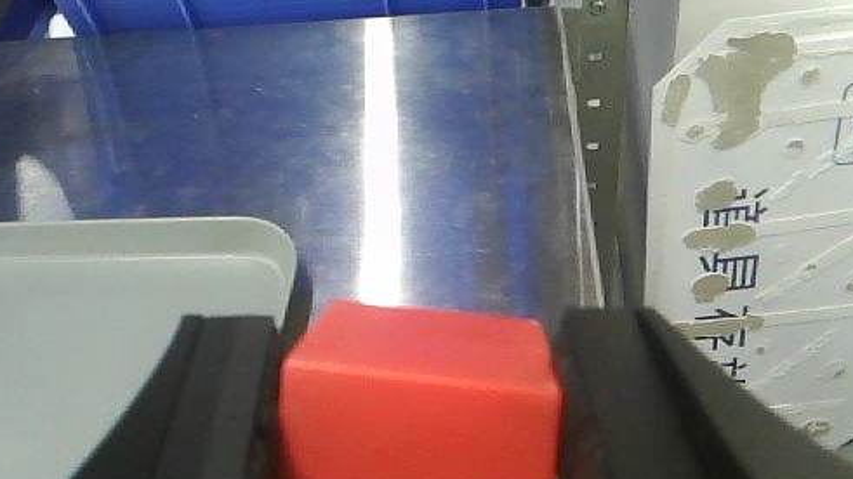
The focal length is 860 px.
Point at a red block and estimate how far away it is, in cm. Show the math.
Position in the image: (419, 413)
Opposite edges: (281, 441), (554, 454)
Size in pixels = sqrt((554 - 281)^2 + (454 - 441)^2) = 273 px
Real size: about 3.2 cm
Distance from the camera = focal length * real size / size in pixels = 860 * 3.2 / 273 = 10.1 cm
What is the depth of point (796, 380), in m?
1.070
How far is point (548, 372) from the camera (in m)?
0.106
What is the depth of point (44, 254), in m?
0.410
